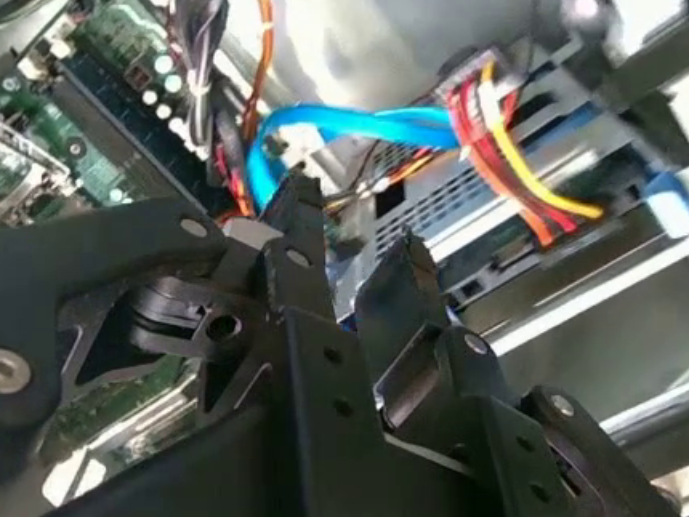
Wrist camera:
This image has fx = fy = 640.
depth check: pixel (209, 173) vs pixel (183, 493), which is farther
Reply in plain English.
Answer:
Pixel (209, 173) is the farther one.
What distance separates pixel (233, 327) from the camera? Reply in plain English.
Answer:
The camera is 10.9 centimetres from pixel (233, 327).
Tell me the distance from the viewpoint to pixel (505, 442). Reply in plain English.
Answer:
Estimated at 9.0 centimetres.
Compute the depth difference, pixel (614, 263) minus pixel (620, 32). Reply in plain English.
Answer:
By about 4.2 centimetres.
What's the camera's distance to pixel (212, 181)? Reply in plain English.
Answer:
Approximately 28.3 centimetres.
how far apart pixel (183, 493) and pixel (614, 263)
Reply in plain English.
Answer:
Roughly 16.9 centimetres.
